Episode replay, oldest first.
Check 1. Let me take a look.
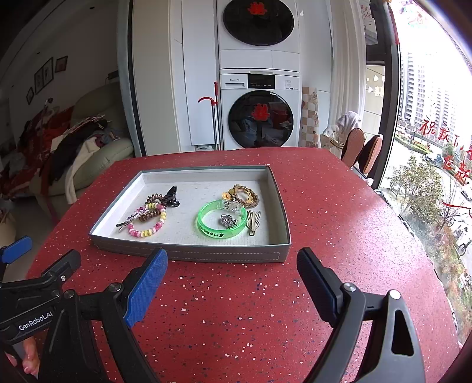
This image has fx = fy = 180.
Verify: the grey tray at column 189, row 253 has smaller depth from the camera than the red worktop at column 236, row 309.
nope
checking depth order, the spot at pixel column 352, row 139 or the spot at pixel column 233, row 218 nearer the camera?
That's the spot at pixel column 233, row 218.
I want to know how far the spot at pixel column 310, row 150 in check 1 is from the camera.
Somewhere near 54.0 centimetres.
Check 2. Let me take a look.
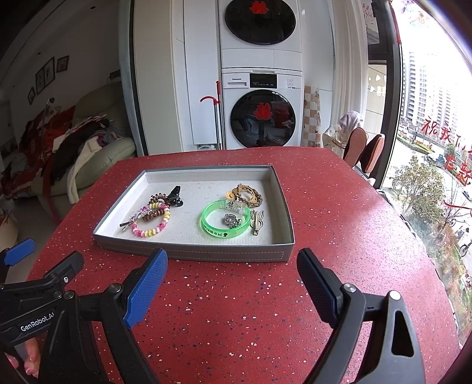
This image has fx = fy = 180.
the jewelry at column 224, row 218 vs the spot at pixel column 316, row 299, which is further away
The jewelry at column 224, row 218 sits farther back.
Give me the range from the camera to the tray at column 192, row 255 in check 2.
Maybe 21.7 centimetres.
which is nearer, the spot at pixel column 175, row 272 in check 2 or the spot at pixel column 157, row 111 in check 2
The closer one is the spot at pixel column 175, row 272 in check 2.
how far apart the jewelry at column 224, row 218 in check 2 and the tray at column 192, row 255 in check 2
It's about 9.0 centimetres.
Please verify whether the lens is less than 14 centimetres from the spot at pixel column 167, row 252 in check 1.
nope
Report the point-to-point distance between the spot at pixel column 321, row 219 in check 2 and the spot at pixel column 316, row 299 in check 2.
Close to 23.6 centimetres.
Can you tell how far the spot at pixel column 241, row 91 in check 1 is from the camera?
112.7 centimetres or so.
